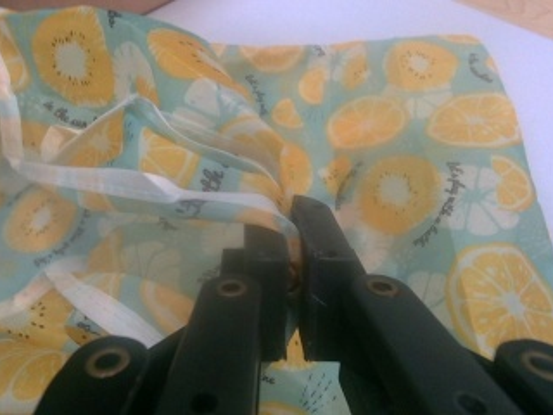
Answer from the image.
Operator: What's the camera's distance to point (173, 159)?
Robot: Roughly 154 millimeters from the viewpoint.
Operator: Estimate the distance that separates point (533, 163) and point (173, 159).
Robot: Estimated: 214 millimeters.
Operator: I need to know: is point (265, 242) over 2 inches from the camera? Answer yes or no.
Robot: Yes.
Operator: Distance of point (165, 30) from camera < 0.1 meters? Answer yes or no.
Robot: No.
